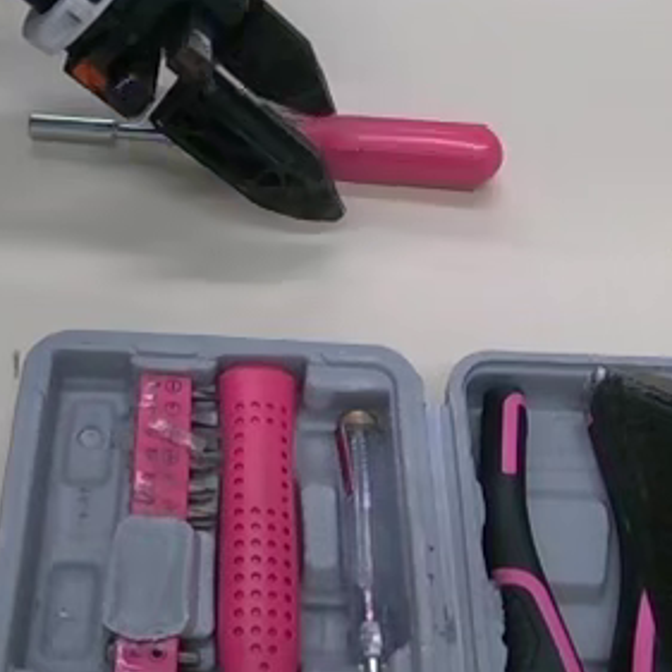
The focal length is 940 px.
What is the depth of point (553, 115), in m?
0.36
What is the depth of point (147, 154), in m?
0.35
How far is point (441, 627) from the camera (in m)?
0.24
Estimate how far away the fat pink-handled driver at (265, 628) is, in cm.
23.8
